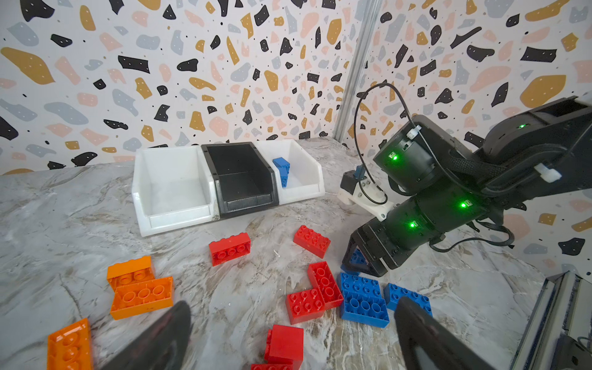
1. Cutting the print down the middle and keeping only the right piece, would you still have most of the blue lego located at (x=391, y=290)? Answer in JSON.
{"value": "yes"}
2. From the camera's viewpoint, on which side of the blue lego located at (x=391, y=290) is the red lego located at (x=231, y=248) not located: right or left? Answer in JSON.
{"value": "right"}
3. Were the red lego located at (x=231, y=248) dragged directly toward the gripper, would it drift left or right in this view? Answer in JSON.
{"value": "right"}
